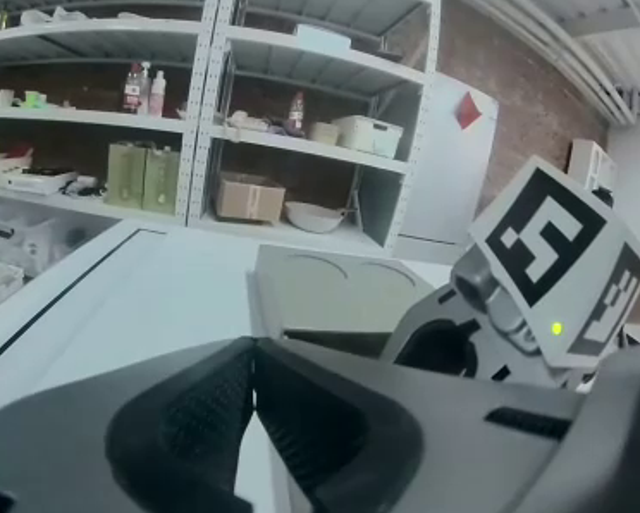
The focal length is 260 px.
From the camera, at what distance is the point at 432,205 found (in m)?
1.376

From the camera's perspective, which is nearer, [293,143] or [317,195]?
[293,143]

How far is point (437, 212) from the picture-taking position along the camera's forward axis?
1402 millimetres

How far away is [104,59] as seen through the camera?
0.953 m

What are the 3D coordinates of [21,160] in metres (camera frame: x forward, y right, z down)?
(0.737, -1.569, -0.468)

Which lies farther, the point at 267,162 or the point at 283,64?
the point at 267,162

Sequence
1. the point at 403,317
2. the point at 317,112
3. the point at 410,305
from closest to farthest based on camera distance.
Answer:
1. the point at 403,317
2. the point at 410,305
3. the point at 317,112

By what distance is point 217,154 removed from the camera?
55.75 inches

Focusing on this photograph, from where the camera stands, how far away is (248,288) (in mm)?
347

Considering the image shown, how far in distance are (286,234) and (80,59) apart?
1.775 metres

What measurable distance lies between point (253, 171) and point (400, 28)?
151.3cm

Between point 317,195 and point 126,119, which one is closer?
point 126,119

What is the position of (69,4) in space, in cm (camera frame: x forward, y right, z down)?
(67.8, -153.6, -166.4)

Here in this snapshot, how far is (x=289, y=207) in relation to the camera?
49.71 inches

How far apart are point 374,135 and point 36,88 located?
2256mm

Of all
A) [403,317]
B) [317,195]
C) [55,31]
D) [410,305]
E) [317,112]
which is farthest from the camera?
[317,195]

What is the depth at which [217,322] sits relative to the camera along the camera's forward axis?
26.4cm

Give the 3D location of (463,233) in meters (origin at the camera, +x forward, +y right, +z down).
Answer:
(1.511, 0.841, -0.114)

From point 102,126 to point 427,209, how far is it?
2.051 meters

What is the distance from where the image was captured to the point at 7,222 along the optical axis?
0.673 m

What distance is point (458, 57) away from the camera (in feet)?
5.555

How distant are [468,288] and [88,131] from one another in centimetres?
202.8

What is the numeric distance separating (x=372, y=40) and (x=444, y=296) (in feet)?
6.281
